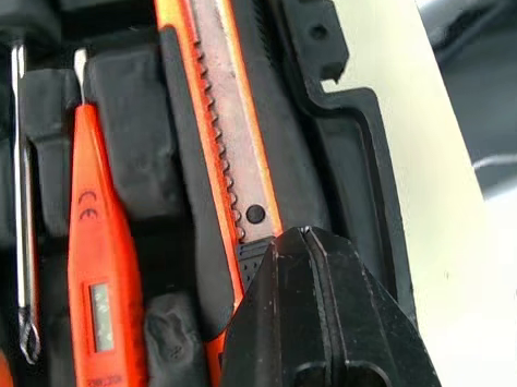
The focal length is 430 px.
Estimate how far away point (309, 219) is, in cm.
10.5
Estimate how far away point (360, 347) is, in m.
0.061
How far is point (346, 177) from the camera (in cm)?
11.0
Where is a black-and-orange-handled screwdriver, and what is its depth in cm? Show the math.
Location: (107, 312)
Edge pixels: (68, 267), (137, 263)
Size in the image = √((137 − 68)² + (267 − 263)²) = 69 px
True size ≈ 1.7 cm
Distance from the camera = focal length × true size / size in the image = 430 × 1.7 / 69 = 10.6 cm
